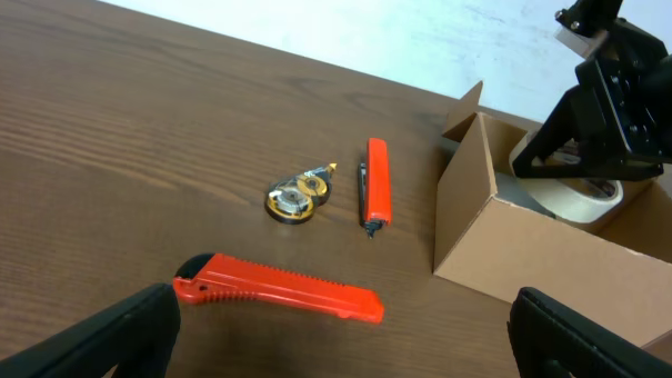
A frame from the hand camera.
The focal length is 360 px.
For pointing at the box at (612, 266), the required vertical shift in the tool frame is down.
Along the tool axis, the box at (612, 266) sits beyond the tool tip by 128 mm.
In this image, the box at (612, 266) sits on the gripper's right.
